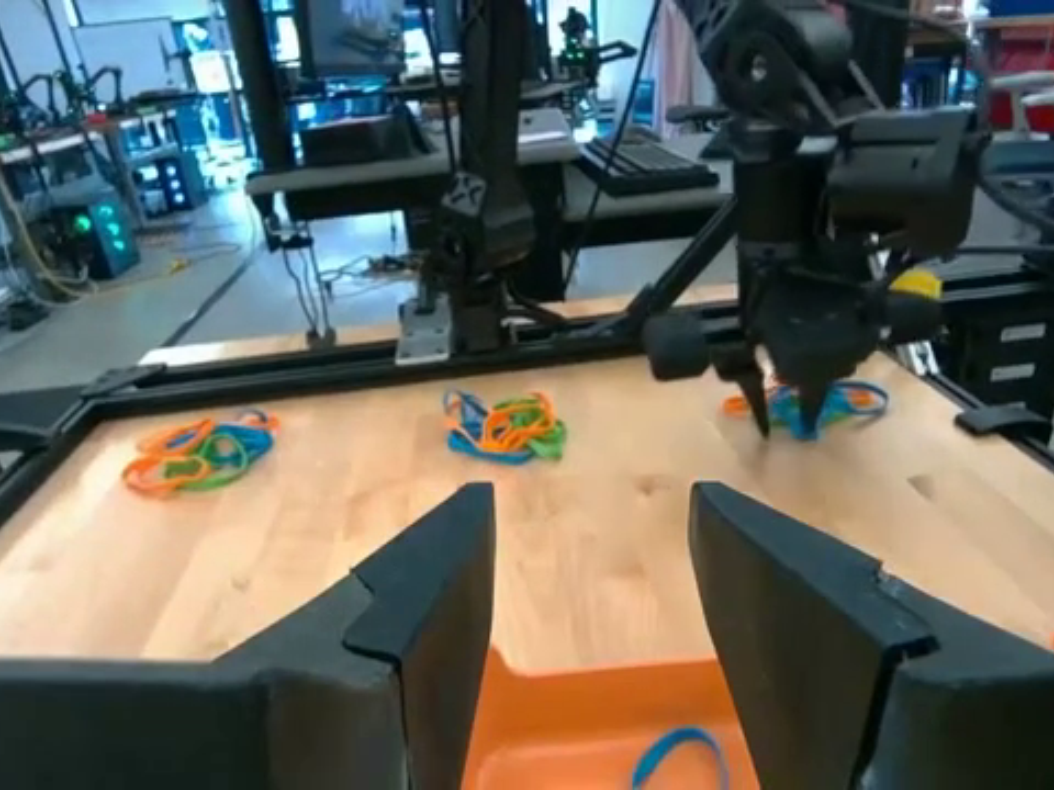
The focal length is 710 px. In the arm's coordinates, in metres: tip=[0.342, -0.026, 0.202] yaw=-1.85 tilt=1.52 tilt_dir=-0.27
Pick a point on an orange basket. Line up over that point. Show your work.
Orange basket: pixel (567, 725)
Going straight down, the gripper lands: below the picture
Offset right in the picture ~ -0.016 m
Offset up in the picture ~ 0.135 m
Picture right, in the arm's axes = (cos(yaw), sin(yaw)) = (cos(-1.85), sin(-1.85)) = (-0.276, -0.961)
Picture up, in the arm's axes = (-sin(yaw), cos(yaw)) = (0.961, -0.276)
Move = offset right * picture right + offset up * picture up = -0.016 * (-0.276, -0.961) + 0.135 * (0.961, -0.276) = (0.134, -0.022) m
Target = tip + move = (0.342, -0.026) + (0.134, -0.022) = (0.476, -0.048) m
Length of the move = sqrt(0.134**2 + (-0.022)**2) = 0.136 m
Lined up before the move (within 0.02 m)? 0.136 >= 0.02, so no
